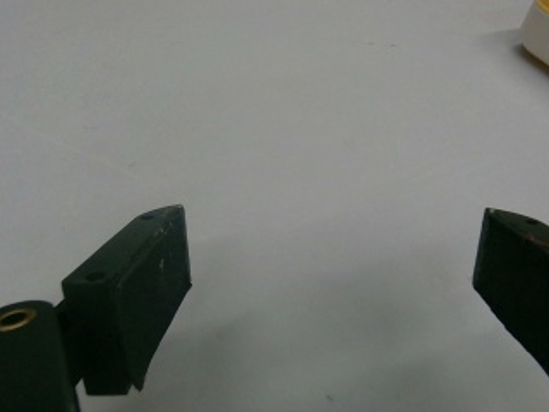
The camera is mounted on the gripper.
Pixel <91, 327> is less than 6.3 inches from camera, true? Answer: Yes
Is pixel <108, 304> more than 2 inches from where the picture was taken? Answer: Yes
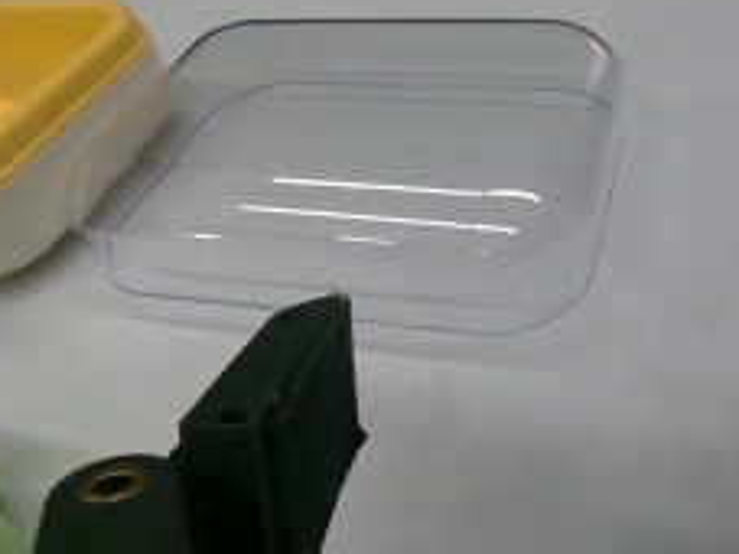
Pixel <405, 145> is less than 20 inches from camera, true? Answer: Yes
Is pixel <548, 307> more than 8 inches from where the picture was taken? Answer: No
